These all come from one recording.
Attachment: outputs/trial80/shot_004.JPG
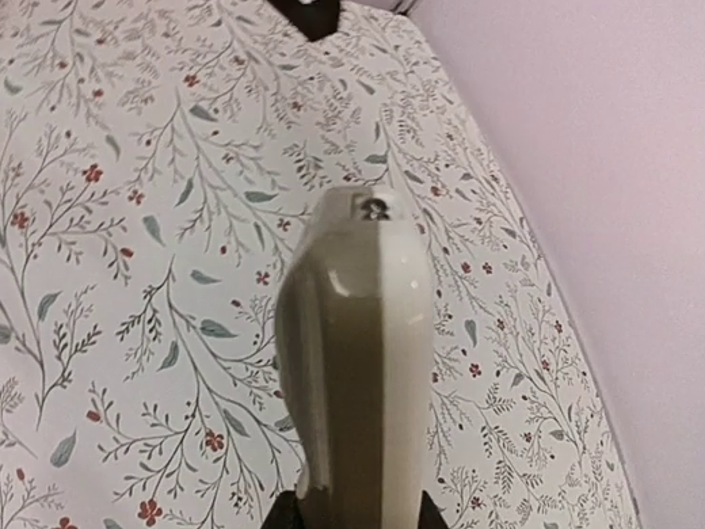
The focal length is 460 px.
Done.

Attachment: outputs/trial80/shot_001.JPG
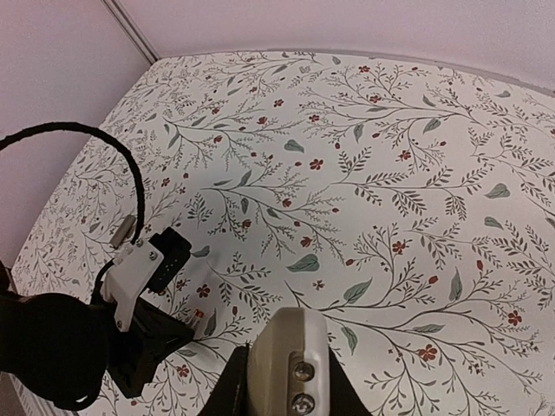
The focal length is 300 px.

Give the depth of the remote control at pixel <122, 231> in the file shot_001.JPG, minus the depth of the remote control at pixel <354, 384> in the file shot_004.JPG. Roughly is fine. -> 14 in
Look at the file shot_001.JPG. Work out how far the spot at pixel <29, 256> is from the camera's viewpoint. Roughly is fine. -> approx. 20 in
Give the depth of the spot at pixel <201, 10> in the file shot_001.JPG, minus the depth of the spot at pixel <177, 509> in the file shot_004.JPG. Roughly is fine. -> 10 in
